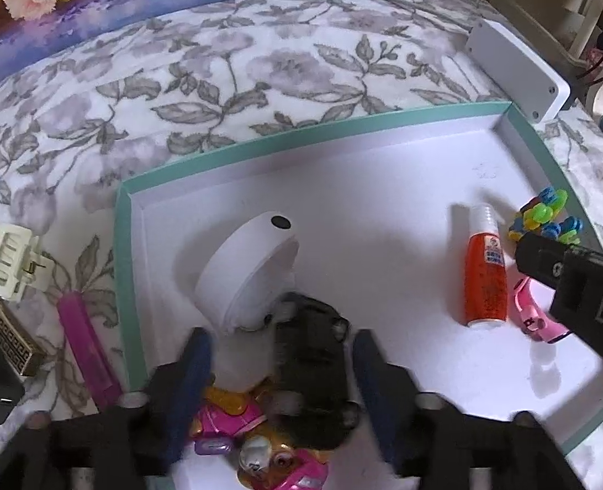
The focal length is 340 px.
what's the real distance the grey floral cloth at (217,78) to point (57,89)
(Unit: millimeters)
Looks like 192mm.

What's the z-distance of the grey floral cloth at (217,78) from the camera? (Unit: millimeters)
Estimated at 255mm.

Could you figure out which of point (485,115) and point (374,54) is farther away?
My answer is point (374,54).

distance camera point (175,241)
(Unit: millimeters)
Its depth is about 192mm.

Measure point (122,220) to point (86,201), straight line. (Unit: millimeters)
Somewhere around 65mm.

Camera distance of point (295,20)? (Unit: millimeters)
About 298mm from the camera.

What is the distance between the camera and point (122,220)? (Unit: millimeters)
172mm or so.

